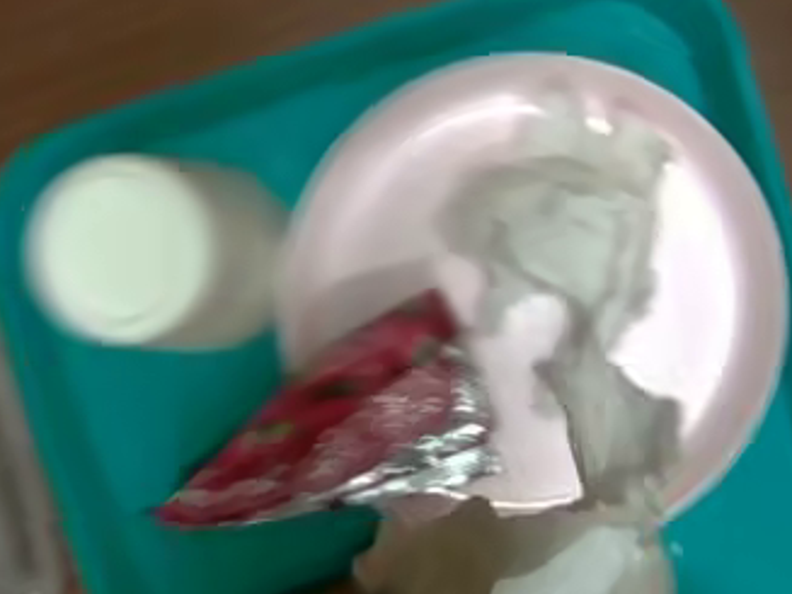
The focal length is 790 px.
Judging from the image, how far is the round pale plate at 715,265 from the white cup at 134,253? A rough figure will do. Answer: About 21 cm.
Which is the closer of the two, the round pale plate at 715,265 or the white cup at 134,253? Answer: The white cup.
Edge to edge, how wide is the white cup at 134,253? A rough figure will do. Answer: About 6 cm.
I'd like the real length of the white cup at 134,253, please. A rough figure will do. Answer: About 8 cm.
